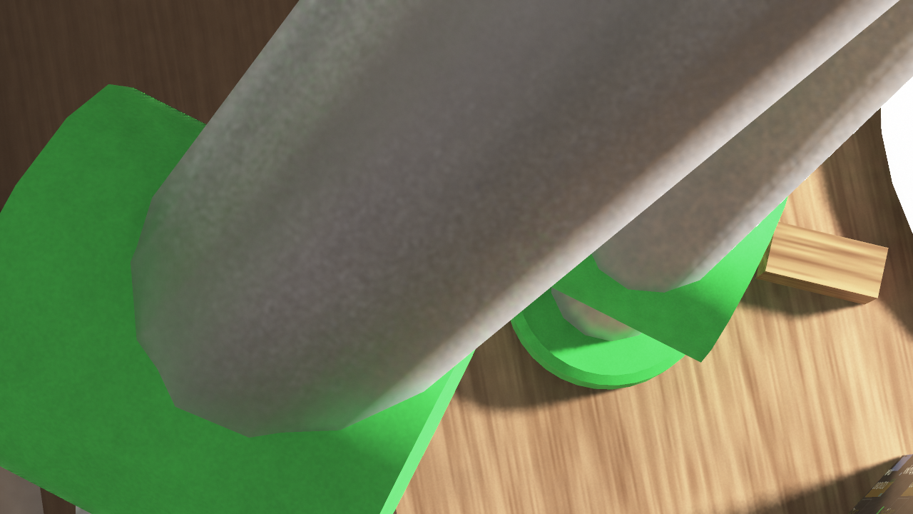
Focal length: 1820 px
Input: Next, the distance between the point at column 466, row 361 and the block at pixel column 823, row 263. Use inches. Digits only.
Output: 19.5
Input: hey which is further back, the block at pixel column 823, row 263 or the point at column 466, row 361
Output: block at pixel column 823, row 263
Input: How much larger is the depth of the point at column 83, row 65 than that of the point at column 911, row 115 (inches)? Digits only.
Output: 28.1
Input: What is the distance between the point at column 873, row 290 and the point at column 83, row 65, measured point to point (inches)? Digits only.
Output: 35.5
